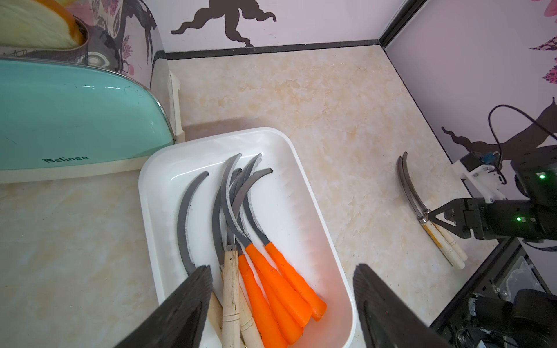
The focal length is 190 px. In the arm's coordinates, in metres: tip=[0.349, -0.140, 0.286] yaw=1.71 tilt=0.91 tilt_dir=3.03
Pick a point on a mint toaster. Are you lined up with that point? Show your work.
Mint toaster: pixel (76, 121)
Going straight down, the gripper lands at: (235, 261)
Offset right in the picture ≈ -0.186 m
Offset up in the picture ≈ 0.132 m
Picture right, in the arm's axes = (cos(yaw), sin(yaw)) = (cos(1.71), sin(1.71)) = (-0.139, 0.990)
Picture up, in the arm's axes = (-sin(yaw), cos(yaw)) = (-0.990, -0.139)
Move = offset right × picture right + offset up × picture up = -0.186 × (-0.139, 0.990) + 0.132 × (-0.990, -0.139) = (-0.105, -0.202) m
Target = tip + move = (0.349, -0.140) + (-0.105, -0.202) = (0.244, -0.342) m
Distance to move = √((-0.105)² + (-0.202)²) = 0.228 m
Lined up (within 0.02 m)? 0.228 ≥ 0.02, so no
